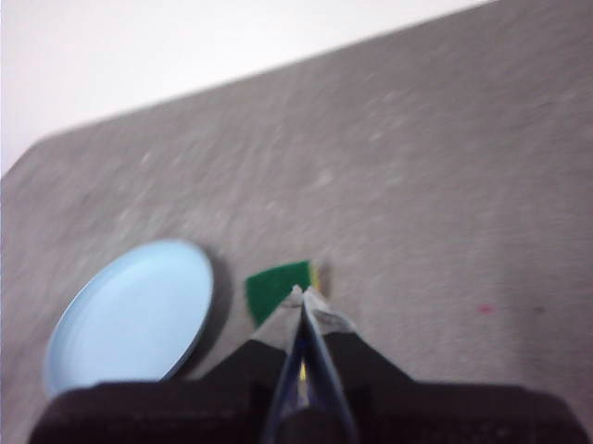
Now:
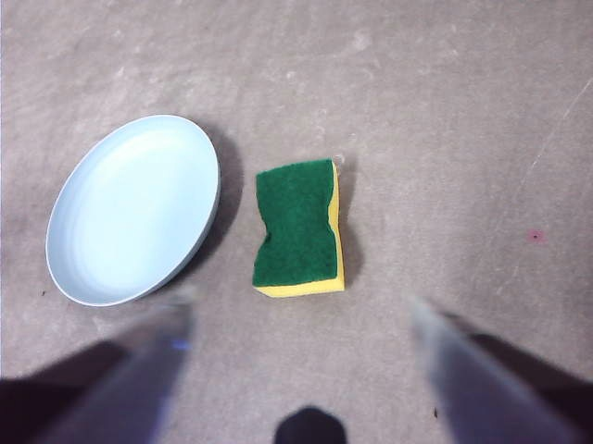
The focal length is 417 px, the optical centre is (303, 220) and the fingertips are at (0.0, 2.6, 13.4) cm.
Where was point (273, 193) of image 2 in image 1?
[260, 293]
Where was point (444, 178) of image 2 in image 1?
[403, 270]
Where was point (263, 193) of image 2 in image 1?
[251, 294]
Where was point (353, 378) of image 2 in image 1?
out of view
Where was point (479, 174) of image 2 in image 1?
[431, 265]
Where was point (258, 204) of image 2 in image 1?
[247, 306]
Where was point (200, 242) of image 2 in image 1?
[195, 344]
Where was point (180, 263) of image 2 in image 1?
[175, 363]
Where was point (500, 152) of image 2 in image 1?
[444, 247]
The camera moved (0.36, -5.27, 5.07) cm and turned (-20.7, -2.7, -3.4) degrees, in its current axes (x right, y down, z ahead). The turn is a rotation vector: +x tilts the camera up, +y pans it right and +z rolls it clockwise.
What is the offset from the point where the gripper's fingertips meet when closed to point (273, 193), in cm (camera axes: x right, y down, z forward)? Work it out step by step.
Same point in image 1: (260, 293)
Lens distortion: small
Without the rotation = (260, 293) rotated by (20.7, 2.7, 3.4) degrees = (280, 139)
Shift in y = 139 - 193 = -54 px
Pixels from centre = 139 - 220 = -81 px
Depth = (focal length · move down - pixels from centre · move ahead) / shift = (417 · (-5.27) - (-81) · 5.07) / (-54) = (-2197.59 - (-410.67)) / (-54) = -1786.92 / (-54) = 33.1 cm
Right of the camera = (x - centre x) · depth / focal length = (273 - 303) · 33.1 / 417 = -2.4 cm
Down from the camera = (y - centre y) · depth / focal length = (193 - 220) · 33.1 / 417 = -2.1 cm
From the fingertips = (right, down, depth) - fingertips = (-2.4, -2.1, 33.1) - (0.0, 2.6, 13.4) = (-2.4, -4.7, 19.7) cm
Between the fingers? no
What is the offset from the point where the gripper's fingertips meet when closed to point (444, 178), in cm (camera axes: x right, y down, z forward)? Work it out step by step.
Same point in image 1: (403, 270)
Lens distortion: small
Without the rotation = (403, 270) rotated by (20.7, 2.7, 3.4) degrees = (428, 124)
Shift in y = 124 - 178 = -54 px
Pixels from centre = 124 - 220 = -96 px
Depth = (focal length · move down - pixels from centre · move ahead) / shift = (417 · (-5.27) - (-96) · 5.07) / (-54) = (-2197.59 - (-486.72)) / (-54) = -1710.87 / (-54) = 31.7 cm
Right of the camera = (x - centre x) · depth / focal length = (444 - 303) · 31.7 / 417 = 10.7 cm
Down from the camera = (y - centre y) · depth / focal length = (178 - 220) · 31.7 / 417 = -3.2 cm
From the fingertips = (right, down, depth) - fingertips = (10.7, -3.2, 31.7) - (0.0, 2.6, 13.4) = (10.7, -5.8, 18.3) cm
Between the fingers? no
